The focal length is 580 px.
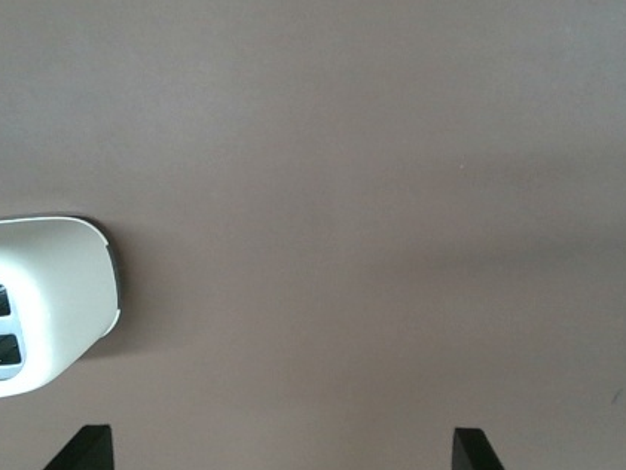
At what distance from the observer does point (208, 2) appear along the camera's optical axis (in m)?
0.566

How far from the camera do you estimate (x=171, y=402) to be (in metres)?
0.646

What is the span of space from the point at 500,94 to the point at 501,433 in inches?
14.77

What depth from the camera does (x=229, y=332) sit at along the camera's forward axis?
0.629 m

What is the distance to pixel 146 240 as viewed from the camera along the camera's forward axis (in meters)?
0.612

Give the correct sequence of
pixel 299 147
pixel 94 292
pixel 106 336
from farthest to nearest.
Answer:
pixel 106 336, pixel 299 147, pixel 94 292

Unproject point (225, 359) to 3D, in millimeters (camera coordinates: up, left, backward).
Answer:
(-137, 97, -635)

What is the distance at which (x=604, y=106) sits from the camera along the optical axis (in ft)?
1.907

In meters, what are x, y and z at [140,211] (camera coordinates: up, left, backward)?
(0.024, 0.181, -0.606)

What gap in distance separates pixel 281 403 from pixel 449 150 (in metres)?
0.331

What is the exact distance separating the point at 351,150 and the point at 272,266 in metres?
0.147

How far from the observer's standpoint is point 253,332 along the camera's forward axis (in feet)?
2.064

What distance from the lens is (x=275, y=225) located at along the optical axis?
0.607 meters

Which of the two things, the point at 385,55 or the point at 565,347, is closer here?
the point at 385,55

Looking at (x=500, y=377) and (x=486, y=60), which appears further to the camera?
(x=500, y=377)

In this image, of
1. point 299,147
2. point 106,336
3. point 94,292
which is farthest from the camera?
point 106,336

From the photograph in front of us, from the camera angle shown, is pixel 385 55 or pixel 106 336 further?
pixel 106 336

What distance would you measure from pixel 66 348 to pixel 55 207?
181mm

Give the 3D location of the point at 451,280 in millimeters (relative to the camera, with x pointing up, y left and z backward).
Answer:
(-49, -148, -616)

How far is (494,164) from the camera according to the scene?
0.593m

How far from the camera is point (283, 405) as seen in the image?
2.115ft

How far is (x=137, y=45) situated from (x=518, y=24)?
377 mm

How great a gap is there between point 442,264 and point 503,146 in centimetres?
13.7
